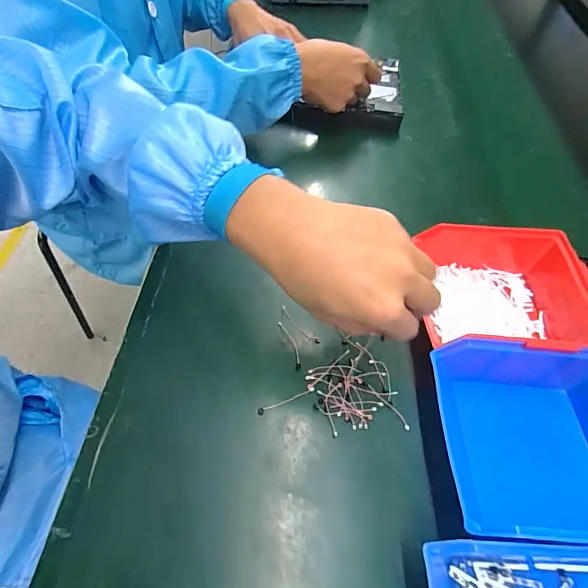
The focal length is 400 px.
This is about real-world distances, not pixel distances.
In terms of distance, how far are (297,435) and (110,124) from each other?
27.1 centimetres

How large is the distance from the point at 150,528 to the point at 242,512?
62mm

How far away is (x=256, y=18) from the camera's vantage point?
545 mm

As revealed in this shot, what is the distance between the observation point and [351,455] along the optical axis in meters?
0.319

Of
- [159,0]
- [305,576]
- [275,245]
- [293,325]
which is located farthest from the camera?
[159,0]

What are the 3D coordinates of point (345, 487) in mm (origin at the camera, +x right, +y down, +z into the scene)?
(36, 137, 308)

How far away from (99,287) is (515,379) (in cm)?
109.9

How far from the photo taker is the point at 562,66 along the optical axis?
1456 mm

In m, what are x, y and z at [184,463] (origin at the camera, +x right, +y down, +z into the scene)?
(-0.082, 0.122, 0.303)

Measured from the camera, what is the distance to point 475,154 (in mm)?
524

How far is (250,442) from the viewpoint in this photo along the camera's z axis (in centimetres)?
31.7

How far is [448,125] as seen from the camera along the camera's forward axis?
0.537 metres

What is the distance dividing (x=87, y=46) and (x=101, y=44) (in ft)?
0.050

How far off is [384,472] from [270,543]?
0.095 metres

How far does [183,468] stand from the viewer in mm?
301

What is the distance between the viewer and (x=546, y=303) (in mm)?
406

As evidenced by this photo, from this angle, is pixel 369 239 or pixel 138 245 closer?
pixel 369 239

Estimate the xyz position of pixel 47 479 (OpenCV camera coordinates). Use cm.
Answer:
(-23.4, 17.2, 38.1)

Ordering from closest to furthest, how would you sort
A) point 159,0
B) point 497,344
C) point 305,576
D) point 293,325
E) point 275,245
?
point 275,245
point 305,576
point 497,344
point 293,325
point 159,0

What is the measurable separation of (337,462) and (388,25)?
2.608ft

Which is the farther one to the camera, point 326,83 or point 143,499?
point 326,83

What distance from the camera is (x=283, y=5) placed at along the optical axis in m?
0.745
